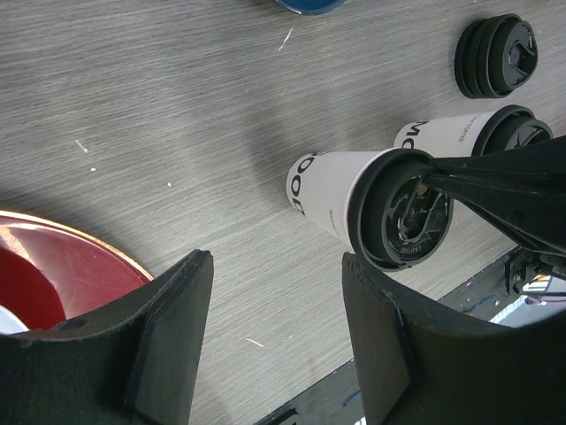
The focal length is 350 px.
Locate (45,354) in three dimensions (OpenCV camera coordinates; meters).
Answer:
(-0.032, 0.019, 0.046)

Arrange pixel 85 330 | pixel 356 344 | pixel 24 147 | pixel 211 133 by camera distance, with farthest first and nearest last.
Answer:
1. pixel 211 133
2. pixel 24 147
3. pixel 356 344
4. pixel 85 330

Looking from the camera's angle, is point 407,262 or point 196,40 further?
point 196,40

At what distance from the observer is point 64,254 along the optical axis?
249mm

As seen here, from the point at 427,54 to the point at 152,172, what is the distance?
317 millimetres

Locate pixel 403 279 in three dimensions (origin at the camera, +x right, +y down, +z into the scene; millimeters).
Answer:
(156, 85, 452)

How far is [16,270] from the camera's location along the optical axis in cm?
23.9

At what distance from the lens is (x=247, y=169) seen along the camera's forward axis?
31.1 cm

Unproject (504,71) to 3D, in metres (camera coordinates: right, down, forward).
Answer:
(0.242, -0.157, 0.376)

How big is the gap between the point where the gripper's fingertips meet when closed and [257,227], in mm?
182

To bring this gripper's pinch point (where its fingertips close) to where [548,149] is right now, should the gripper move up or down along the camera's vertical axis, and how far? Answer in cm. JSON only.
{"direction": "up", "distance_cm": 4.8}

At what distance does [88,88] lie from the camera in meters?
0.239

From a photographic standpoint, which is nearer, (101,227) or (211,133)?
(101,227)

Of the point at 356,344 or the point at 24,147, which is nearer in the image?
the point at 356,344

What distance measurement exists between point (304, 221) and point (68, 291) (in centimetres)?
21.3

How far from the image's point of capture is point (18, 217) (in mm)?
215

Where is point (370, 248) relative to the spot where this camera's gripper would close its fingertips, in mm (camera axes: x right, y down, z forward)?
(61, 4, 83)

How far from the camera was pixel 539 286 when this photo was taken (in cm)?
63.1

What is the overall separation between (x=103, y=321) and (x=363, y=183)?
0.589 ft

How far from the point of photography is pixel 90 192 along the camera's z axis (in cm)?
25.5

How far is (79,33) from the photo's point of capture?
9.03 inches

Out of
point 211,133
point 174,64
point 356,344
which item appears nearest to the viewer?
point 356,344

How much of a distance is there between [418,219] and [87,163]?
238 millimetres

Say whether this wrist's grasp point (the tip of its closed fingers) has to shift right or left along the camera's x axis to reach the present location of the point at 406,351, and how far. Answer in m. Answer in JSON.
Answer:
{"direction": "right", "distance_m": 0.030}

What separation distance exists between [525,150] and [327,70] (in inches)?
8.00

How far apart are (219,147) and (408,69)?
227 millimetres

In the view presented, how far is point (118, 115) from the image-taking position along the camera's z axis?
25.2cm
